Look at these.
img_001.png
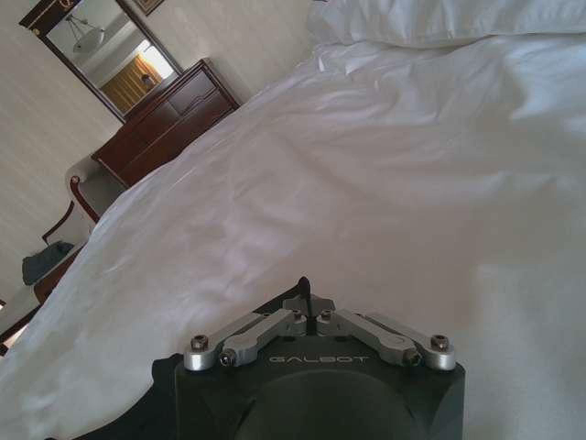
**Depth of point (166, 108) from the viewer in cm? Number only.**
271.9

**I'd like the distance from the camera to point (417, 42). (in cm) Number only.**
52.6

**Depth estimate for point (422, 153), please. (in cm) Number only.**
32.2

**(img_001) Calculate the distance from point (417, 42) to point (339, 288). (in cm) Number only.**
43.7

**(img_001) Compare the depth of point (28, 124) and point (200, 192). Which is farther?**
point (28, 124)

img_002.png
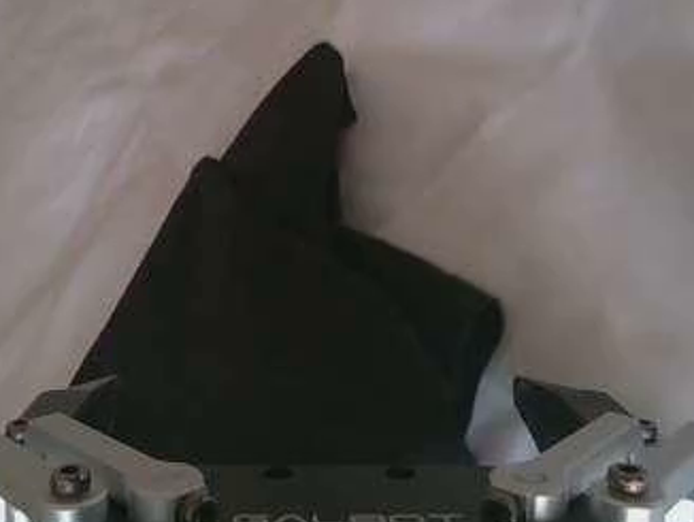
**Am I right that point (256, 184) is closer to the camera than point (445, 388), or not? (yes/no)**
No

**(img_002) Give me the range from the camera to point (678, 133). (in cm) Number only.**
22.0

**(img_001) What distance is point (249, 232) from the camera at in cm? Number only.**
41.9

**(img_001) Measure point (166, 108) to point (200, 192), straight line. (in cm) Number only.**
231.5

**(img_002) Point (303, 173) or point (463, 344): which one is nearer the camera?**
point (463, 344)

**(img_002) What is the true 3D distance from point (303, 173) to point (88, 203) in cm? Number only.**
25.4

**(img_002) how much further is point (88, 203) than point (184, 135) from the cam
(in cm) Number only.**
6.9

